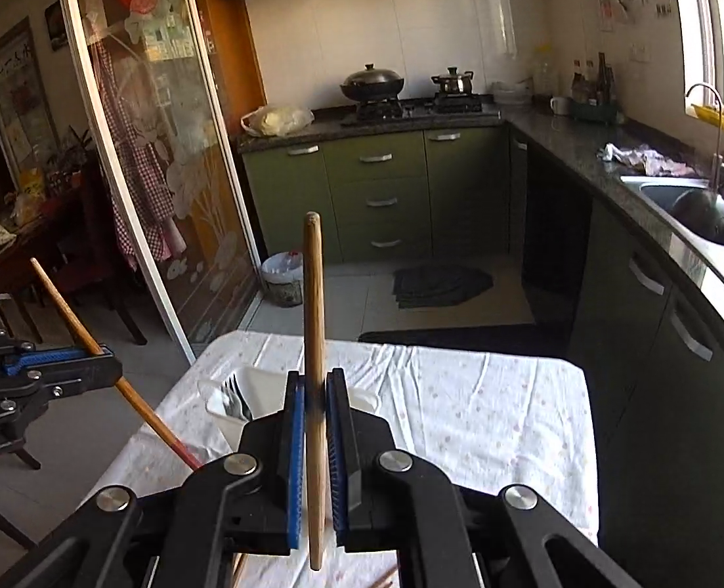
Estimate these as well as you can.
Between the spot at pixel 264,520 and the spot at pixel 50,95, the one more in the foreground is the spot at pixel 264,520.
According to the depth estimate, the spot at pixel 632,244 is 71.4 cm from the camera.
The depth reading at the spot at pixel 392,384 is 53.8 cm.
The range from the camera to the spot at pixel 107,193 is 134.0 cm.
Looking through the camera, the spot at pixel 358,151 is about 178.2 cm away.
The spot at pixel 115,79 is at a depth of 96.3 cm.
